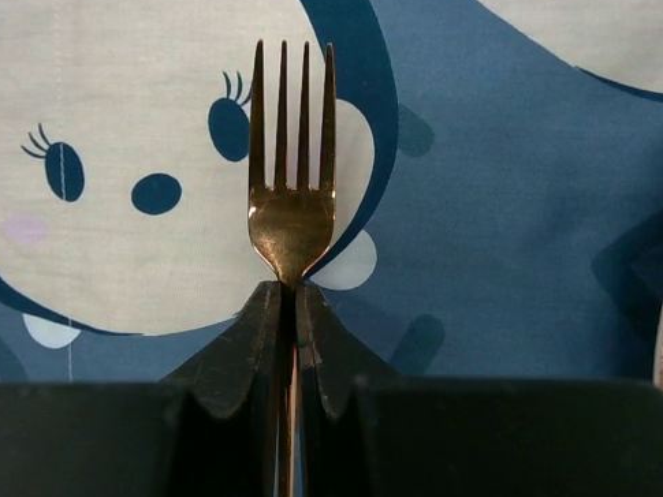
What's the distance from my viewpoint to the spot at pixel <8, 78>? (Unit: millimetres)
about 160 millimetres
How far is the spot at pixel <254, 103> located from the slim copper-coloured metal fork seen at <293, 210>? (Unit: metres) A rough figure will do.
about 0.03 metres
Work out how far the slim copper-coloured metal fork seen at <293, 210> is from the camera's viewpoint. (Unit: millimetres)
about 144 millimetres
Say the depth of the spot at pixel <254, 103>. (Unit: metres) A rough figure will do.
about 0.14 metres
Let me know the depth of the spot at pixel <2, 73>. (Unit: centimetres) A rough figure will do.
about 16 centimetres
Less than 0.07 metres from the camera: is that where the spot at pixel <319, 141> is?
nope
